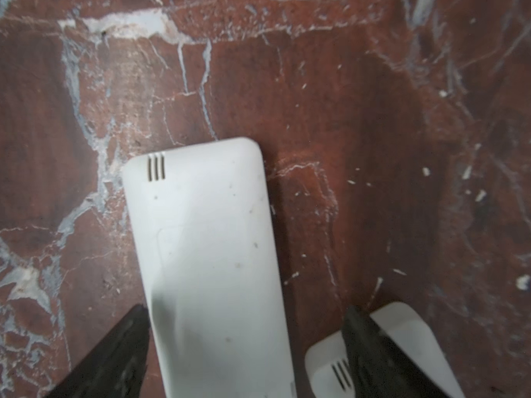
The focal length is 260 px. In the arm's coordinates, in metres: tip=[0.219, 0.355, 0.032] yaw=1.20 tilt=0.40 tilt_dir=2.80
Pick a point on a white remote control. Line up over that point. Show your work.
White remote control: pixel (210, 255)
Where the gripper would land: (239, 308)
Gap right in the picture ≈ -0.012 m
Gap up in the picture ≈ 0.019 m
Picture right, in the arm's axes = (cos(yaw), sin(yaw)) = (cos(1.20), sin(1.20)) = (0.362, 0.932)
Picture up, in the arm's axes = (-sin(yaw), cos(yaw)) = (-0.932, 0.362)
Move = gap right · picture right + gap up · picture up = -0.012 · (0.362, 0.932) + 0.019 · (-0.932, 0.362) = (-0.022, -0.004) m
New position = tip + move = (0.219, 0.355) + (-0.022, -0.004) = (0.197, 0.351) m
Length of the move = √((-0.022)² + (-0.004)²) = 0.022 m
Lined up before moving (within 0.02 m)? 0.022 ≥ 0.02, so no
